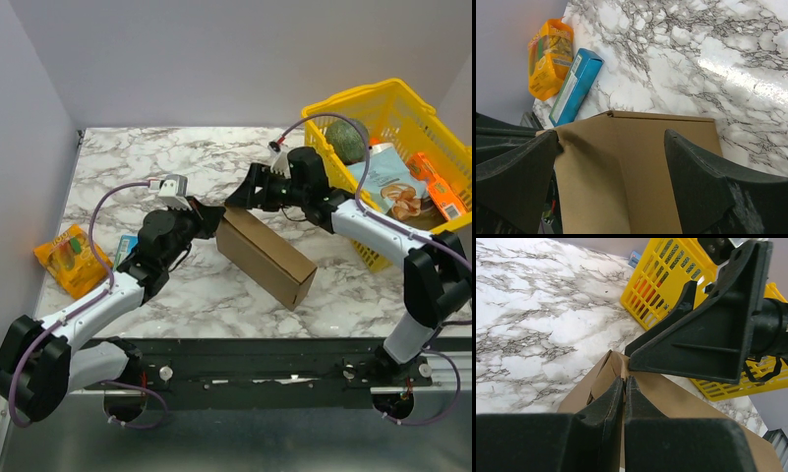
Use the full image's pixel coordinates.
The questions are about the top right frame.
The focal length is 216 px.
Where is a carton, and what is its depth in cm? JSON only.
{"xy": [576, 85], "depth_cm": 44.7}
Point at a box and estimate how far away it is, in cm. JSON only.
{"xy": [633, 176], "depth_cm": 14.5}
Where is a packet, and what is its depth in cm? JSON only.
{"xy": [549, 58], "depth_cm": 48.1}
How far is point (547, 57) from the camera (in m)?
0.483
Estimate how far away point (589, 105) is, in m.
0.473
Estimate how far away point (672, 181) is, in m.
0.126
